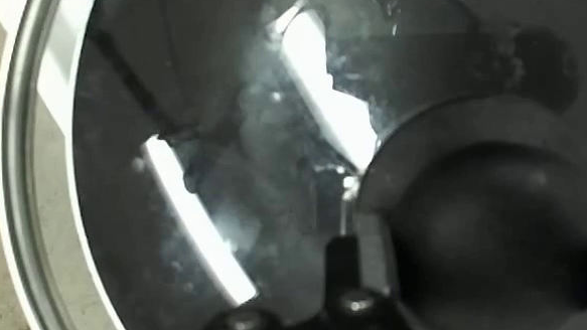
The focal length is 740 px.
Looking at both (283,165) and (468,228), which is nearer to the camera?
(468,228)

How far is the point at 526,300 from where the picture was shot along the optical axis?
15.7cm

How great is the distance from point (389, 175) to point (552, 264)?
0.043m

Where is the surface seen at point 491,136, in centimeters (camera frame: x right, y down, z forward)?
(4.7, -0.7, 17.1)

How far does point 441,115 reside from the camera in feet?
0.595

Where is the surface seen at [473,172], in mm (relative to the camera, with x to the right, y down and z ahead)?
(40, 2, 162)

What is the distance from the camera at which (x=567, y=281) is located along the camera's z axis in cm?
15.6

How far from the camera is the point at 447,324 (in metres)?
0.160

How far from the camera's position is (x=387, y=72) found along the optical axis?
211mm

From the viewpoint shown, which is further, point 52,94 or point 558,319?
point 52,94

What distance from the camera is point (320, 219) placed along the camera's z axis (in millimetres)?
219

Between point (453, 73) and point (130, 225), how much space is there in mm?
107

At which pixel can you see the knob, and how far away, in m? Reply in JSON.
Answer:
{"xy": [504, 208], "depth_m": 0.158}

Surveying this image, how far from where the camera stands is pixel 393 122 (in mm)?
212

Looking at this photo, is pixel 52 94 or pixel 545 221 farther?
pixel 52 94

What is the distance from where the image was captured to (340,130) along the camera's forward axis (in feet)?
0.705

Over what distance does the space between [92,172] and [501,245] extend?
0.418 feet

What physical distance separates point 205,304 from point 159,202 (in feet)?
0.112
